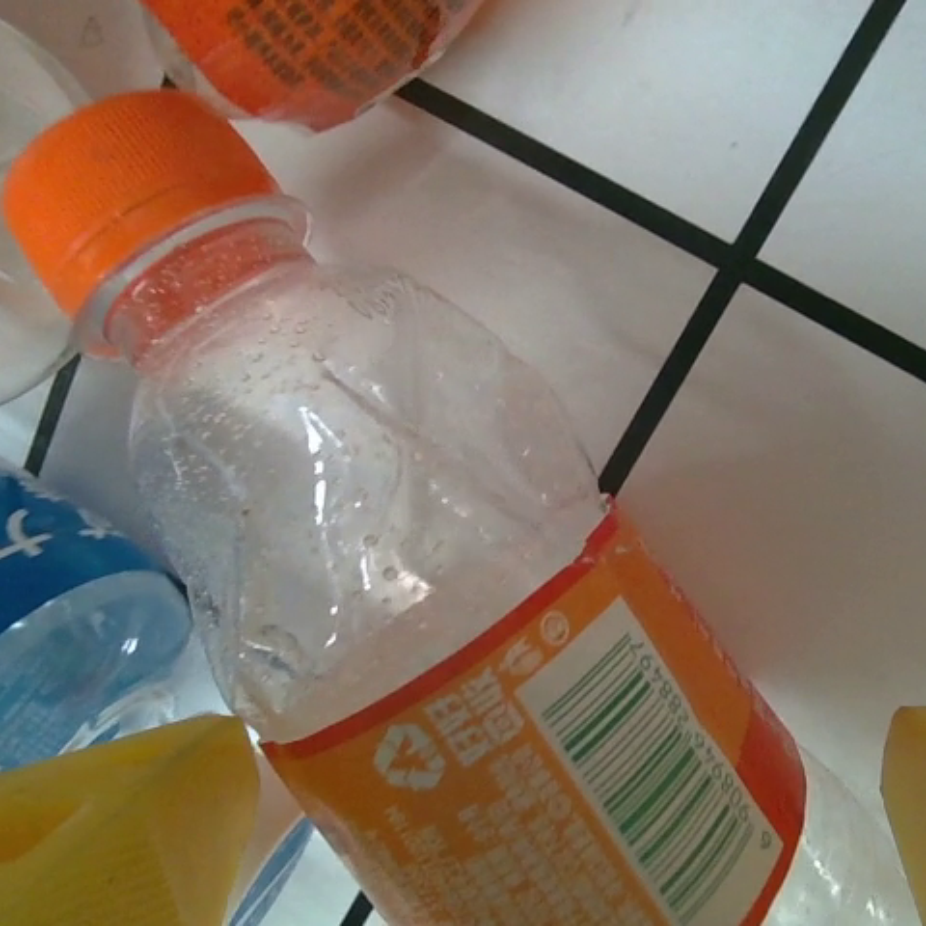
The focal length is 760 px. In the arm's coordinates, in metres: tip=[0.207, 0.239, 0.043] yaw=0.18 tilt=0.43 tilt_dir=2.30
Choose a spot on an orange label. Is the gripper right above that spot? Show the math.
Orange label: at (583, 770)
Going straight down, the gripper lands at: (568, 752)
Error right in the image ≈ 0.007 m
Error up in the image ≈ 0.009 m, after correcting for the viewing angle (in raw pixels, the point is below the landing spot)
Image right, in the arm's axes = (cos(yaw), sin(yaw)) = (cos(0.18), sin(0.18)) = (0.984, 0.179)
Image up, in the arm's axes = (-sin(yaw), cos(yaw)) = (-0.179, 0.984)
Move = error right × image right + error up × image up = 0.007 × (0.984, 0.179) + 0.009 × (-0.179, 0.984) = (0.005, 0.010) m
Target = tip + move = (0.207, 0.239) + (0.005, 0.010) = (0.212, 0.249) m
Length of the move = √(0.005² + 0.010²) = 0.011 m
Lined up (within 0.02 m)? 0.011 < 0.02, so yes
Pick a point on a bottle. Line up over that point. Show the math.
Bottle: at (502, 714)
Going straight down, the gripper lands at: (568, 752)
Error right in the image ≈ 0.000 m
Error up in the image ≈ 0.014 m
Image right, in the arm's axes = (cos(yaw), sin(yaw)) = (cos(0.18), sin(0.18)) = (0.984, 0.179)
Image up, in the arm's axes = (-sin(yaw), cos(yaw)) = (-0.179, 0.984)
Move = error right × image right + error up × image up = 0.000 × (0.984, 0.179) + 0.014 × (-0.179, 0.984) = (-0.003, 0.014) m
Target = tip + move = (0.207, 0.239) + (-0.003, 0.014) = (0.204, 0.253) m
Length of the move = √((-0.003)² + 0.014²) = 0.014 m
Lined up before the move (within 0.02 m)? 0.014 < 0.02, so yes
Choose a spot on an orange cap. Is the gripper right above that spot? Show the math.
Orange cap: at (134, 164)
Going straight down, the gripper lands at: (568, 752)
Error right in the image ≈ -0.045 m
Error up in the image ≈ 0.070 m
Image right, in the arm's axes = (cos(yaw), sin(yaw)) = (cos(0.18), sin(0.18)) = (0.984, 0.179)
Image up, in the arm's axes = (-sin(yaw), cos(yaw)) = (-0.179, 0.984)
Move = error right × image right + error up × image up = -0.045 × (0.984, 0.179) + 0.070 × (-0.179, 0.984) = (-0.057, 0.061) m
Target = tip + move = (0.207, 0.239) + (-0.057, 0.061) = (0.150, 0.300) m
Length of the move = √((-0.057)² + 0.061²) = 0.083 m
Lined up (within 0.02 m)? 0.083 ≥ 0.02, so no
